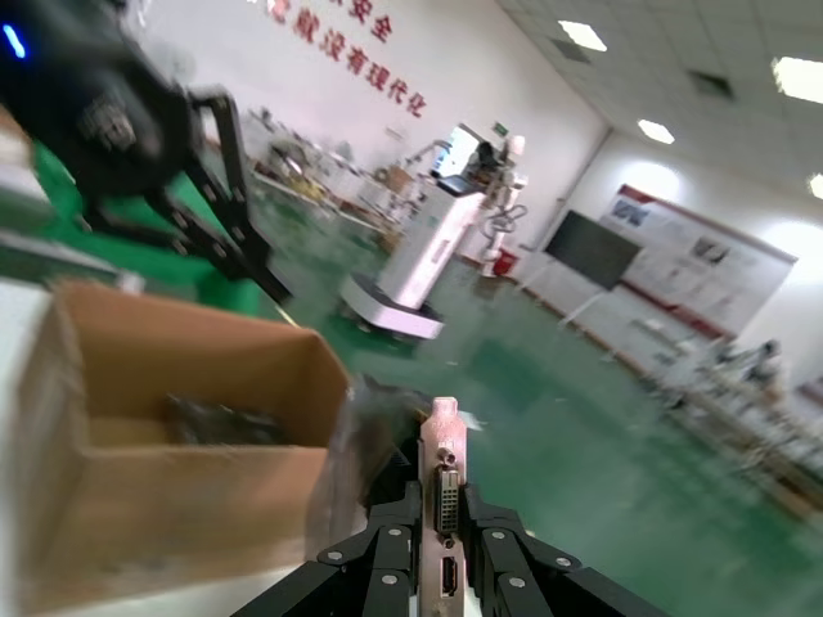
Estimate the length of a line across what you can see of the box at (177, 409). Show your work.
Physical span ≈ 29.3 cm
Edge pixels: (138, 593), (200, 307)
Span in pixels = √((200 − 138)² + (593 − 307)²) = 293 px
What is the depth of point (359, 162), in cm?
712.5
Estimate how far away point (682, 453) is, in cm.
494.7
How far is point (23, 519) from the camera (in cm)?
40.3
